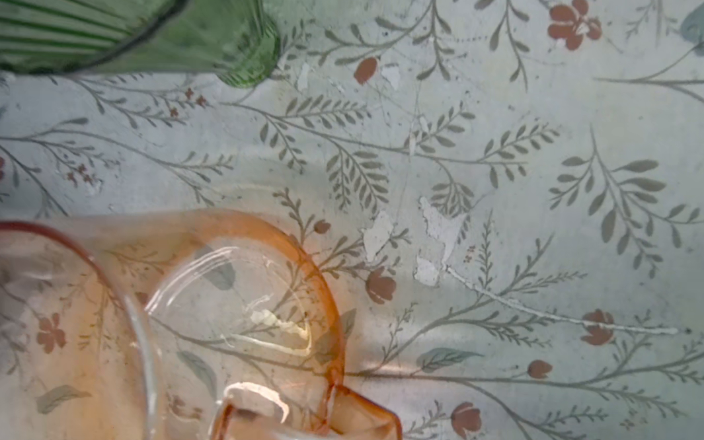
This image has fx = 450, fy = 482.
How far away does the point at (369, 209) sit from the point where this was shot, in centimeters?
17.7 centimeters
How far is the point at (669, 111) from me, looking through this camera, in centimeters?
14.5 centimeters
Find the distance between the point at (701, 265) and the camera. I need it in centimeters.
13.4 centimeters
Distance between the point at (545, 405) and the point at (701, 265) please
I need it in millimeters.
71 millimeters
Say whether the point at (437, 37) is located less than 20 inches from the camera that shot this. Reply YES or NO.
YES
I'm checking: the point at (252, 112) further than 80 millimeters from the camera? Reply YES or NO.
YES
